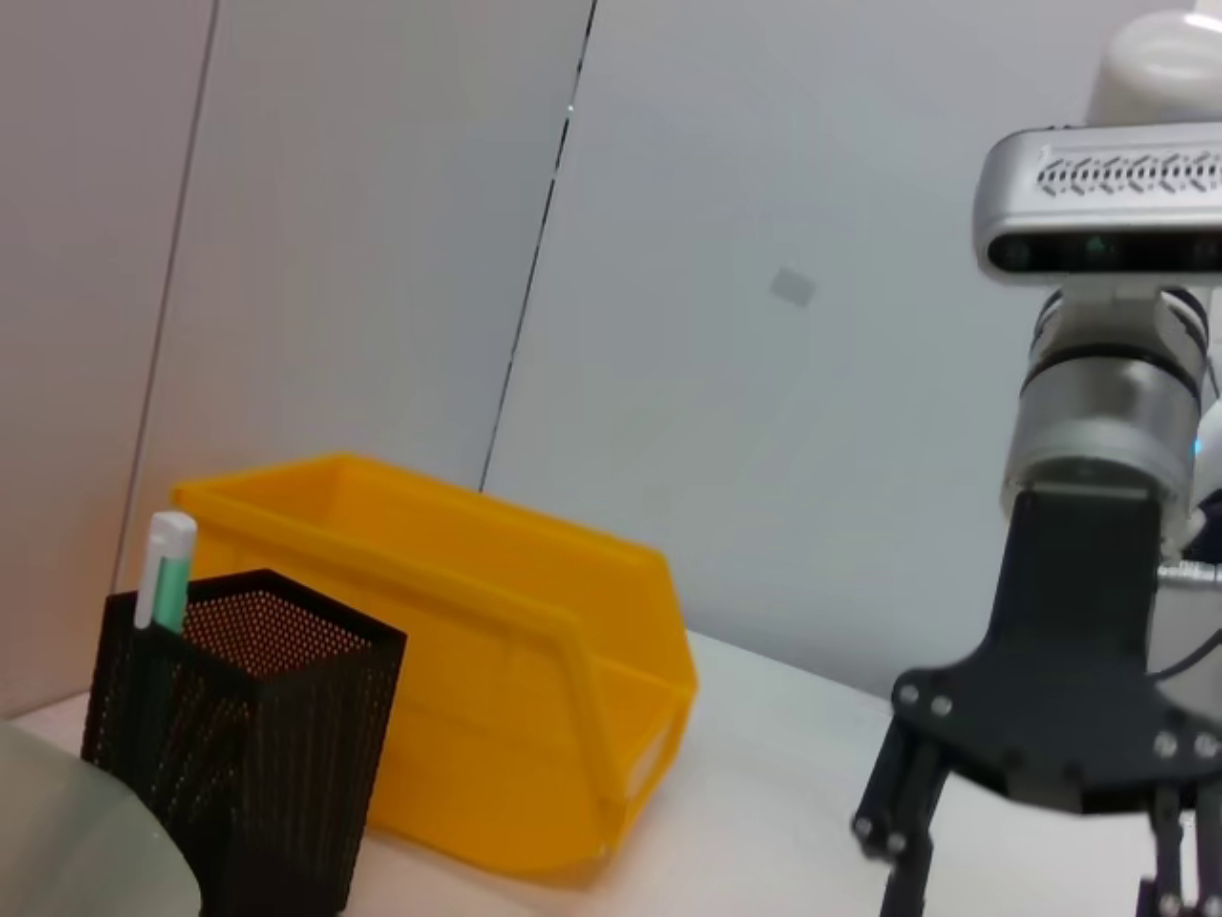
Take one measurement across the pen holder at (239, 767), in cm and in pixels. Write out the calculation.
Physical size ≈ 9.7 cm
Edges: (92, 691), (379, 757)
Size in pixels = √((379 − 92)² + (757 − 691)²) = 294 px
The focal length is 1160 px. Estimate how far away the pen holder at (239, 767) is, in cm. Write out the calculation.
Distance from the camera = focal length × physical size ÷ size in pixels = 1160 × 9.7 ÷ 294 = 38.3 cm
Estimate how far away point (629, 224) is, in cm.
87.2
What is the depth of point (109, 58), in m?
0.452
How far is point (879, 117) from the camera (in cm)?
81.7
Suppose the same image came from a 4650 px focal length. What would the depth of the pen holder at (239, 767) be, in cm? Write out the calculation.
Distance from the camera = focal length × physical size ÷ size in pixels = 4650 × 9.7 ÷ 294 = 153.4 cm
